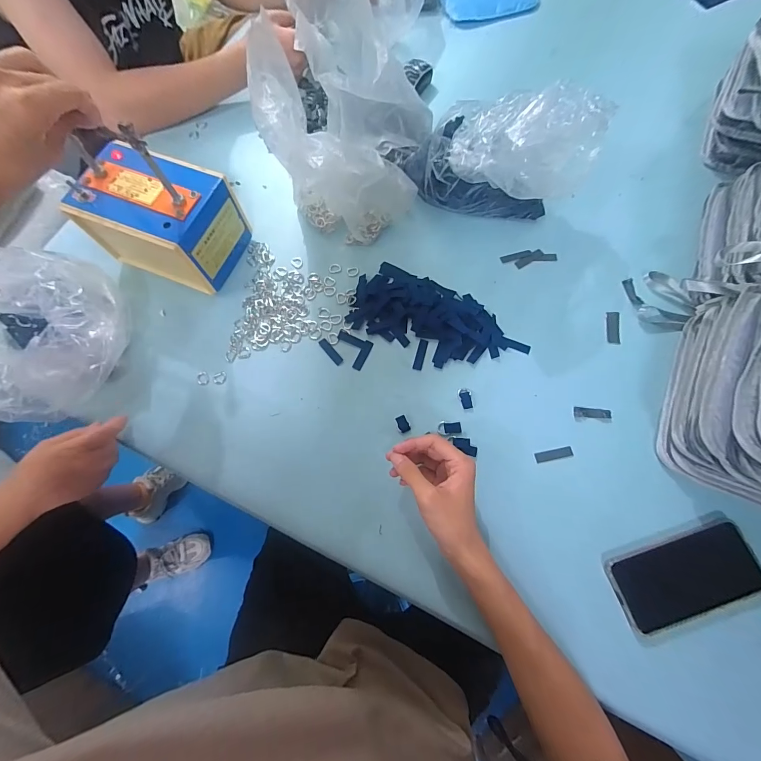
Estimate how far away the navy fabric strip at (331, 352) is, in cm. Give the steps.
Opposite edges: (320, 339), (341, 364)
True span ≈ 4.7 cm
Span in pixels = √((341 − 320)² + (364 − 339)²) = 33 px
Focal length ≈ 350 px
Distance from the camera = focal length × true span / span in pixels = 350 × 4.7 / 33 = 49.8 cm
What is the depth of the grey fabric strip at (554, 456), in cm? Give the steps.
Opposite edges: (535, 458), (572, 451)
True span ≈ 5.0 cm
Span in pixels = √((572 − 535)² + (458 − 451)²) = 38 px
Distance from the camera = focal length × true span / span in pixels = 350 × 5.0 / 38 = 46.1 cm
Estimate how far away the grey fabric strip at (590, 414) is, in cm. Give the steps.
Opposite edges: (573, 412), (611, 415)
True span ≈ 5.2 cm
Span in pixels = √((611 − 573)² + (415 − 412)²) = 38 px
Distance from the camera = focal length × true span / span in pixels = 350 × 5.2 / 38 = 47.9 cm
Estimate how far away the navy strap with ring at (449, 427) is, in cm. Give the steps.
Opposite edges: (438, 428), (461, 428)
True span ≈ 3.1 cm
Span in pixels = 461 − 438 = 23 px
Distance from the camera = focal length × true span / span in pixels = 350 × 3.1 / 23 = 47.2 cm
